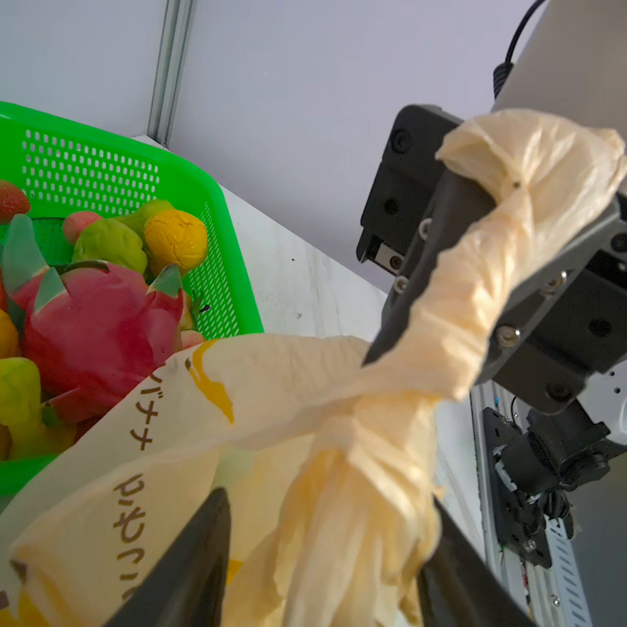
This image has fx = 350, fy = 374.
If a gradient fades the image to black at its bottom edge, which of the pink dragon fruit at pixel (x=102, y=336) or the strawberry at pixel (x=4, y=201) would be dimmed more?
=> the pink dragon fruit
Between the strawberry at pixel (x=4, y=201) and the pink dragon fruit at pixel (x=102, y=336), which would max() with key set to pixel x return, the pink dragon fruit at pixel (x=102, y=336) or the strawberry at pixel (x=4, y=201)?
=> the pink dragon fruit
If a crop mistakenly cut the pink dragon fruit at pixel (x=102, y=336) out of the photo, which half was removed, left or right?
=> left
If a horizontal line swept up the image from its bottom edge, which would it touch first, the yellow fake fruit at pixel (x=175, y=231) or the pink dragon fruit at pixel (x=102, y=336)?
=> the pink dragon fruit
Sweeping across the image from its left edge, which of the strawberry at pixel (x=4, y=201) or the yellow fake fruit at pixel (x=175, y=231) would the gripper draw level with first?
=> the strawberry
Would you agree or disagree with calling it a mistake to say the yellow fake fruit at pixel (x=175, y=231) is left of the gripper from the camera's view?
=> disagree
